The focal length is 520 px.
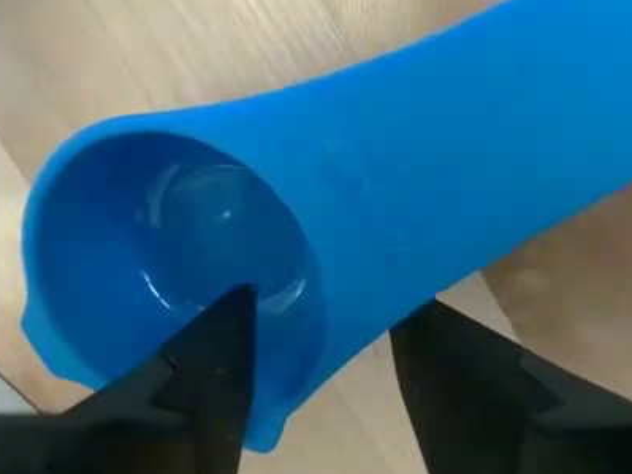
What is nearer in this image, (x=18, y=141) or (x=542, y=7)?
(x=542, y=7)

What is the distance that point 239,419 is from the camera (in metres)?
0.078

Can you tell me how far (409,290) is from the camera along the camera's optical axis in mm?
84

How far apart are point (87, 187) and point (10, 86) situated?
50mm

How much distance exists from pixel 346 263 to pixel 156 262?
0.063m

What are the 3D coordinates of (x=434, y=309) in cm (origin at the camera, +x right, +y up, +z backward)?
(2.0, -1.2, -8.9)

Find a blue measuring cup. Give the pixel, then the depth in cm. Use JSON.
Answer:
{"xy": [251, 238], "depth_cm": 12.2}

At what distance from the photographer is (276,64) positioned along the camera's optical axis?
110 millimetres

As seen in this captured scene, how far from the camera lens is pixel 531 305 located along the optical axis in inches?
4.55

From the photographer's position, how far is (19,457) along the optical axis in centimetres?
3.2

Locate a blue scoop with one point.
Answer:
(330, 309)

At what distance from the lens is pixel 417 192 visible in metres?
0.079

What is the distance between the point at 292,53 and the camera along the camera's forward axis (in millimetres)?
108

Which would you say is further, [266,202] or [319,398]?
[319,398]

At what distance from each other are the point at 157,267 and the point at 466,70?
86 millimetres

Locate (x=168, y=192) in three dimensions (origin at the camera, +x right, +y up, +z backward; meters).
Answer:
(-0.036, 0.011, -0.121)

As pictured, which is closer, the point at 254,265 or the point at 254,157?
the point at 254,157

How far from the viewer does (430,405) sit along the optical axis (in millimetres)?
86

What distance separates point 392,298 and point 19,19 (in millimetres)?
114
